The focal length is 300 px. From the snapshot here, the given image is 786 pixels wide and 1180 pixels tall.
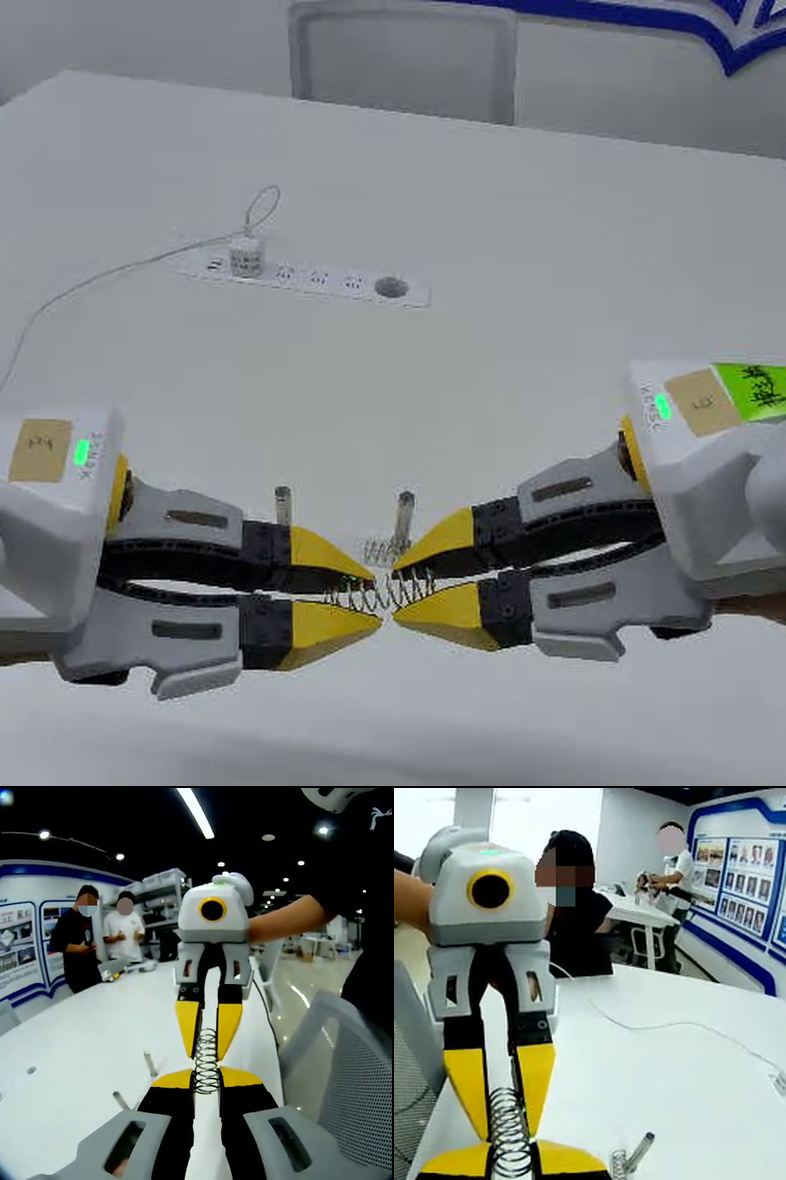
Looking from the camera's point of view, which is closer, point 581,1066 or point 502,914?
point 502,914

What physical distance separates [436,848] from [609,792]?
4889 millimetres

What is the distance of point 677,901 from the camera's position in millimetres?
2587

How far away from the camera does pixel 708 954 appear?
376.9 cm

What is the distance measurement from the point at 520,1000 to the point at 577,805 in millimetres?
4793

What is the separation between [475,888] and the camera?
0.509ft

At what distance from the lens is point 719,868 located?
350.8 centimetres

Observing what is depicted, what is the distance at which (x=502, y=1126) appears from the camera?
12.1 cm

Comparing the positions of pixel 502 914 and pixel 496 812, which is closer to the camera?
pixel 502 914

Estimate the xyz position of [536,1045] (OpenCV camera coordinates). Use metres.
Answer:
(-0.028, 0.033, 0.154)

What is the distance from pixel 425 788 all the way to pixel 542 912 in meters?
5.279

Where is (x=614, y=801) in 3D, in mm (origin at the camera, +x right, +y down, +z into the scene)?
(578, -2897, 4075)

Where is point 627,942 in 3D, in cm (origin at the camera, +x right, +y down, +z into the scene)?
(34.4, -37.0, 260.5)

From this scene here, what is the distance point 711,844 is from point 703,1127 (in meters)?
4.319

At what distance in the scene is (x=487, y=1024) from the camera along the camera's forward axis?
0.466 metres

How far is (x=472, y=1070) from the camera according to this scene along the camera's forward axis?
13.7cm

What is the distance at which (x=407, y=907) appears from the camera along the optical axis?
0.802ft

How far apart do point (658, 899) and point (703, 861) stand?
187.5 centimetres

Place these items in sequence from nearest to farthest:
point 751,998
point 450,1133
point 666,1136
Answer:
point 450,1133, point 666,1136, point 751,998

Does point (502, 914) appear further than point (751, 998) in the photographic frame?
No

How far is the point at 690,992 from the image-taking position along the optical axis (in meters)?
0.817

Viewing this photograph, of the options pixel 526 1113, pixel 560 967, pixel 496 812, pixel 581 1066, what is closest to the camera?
pixel 526 1113

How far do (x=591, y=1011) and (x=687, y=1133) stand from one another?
12.14 inches
